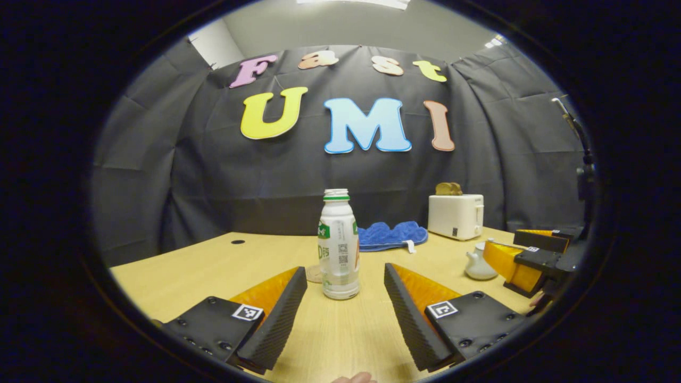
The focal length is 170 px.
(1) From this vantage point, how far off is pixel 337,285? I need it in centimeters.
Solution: 23.2 cm
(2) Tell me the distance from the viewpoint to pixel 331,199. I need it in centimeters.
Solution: 24.1 cm
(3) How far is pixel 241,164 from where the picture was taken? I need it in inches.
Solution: 23.5 in
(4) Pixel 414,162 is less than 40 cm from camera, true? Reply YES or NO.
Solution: NO
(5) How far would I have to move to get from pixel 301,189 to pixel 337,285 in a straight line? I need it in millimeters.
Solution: 437 mm
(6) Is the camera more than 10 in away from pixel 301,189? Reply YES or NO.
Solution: YES
